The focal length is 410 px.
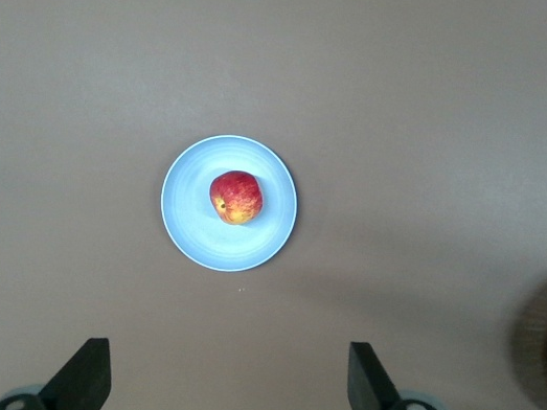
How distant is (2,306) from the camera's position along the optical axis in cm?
64.8

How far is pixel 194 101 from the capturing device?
60.1 cm

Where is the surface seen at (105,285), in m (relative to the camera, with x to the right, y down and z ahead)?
(-0.271, 0.129, 0.636)

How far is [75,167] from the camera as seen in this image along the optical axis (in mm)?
620

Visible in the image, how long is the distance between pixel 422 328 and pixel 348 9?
0.480 metres

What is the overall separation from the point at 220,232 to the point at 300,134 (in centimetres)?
18.9

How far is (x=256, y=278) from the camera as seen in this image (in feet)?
2.044

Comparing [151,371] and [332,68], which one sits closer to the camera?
[332,68]

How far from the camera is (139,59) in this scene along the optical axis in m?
0.599

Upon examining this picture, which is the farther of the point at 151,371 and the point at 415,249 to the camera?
the point at 151,371

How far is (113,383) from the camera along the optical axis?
65.2cm

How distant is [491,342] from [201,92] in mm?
573

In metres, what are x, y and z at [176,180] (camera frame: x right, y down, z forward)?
(-0.145, -0.036, 0.598)

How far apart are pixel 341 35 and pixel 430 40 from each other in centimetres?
12.4

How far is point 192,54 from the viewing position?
0.595m

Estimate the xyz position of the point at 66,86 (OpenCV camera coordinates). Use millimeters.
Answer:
(-318, -182, 608)

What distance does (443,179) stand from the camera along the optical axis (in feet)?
1.954

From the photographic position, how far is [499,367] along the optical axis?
2.032 ft

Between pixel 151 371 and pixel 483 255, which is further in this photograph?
pixel 151 371

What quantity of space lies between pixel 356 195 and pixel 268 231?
140mm

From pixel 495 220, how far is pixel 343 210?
0.218 meters
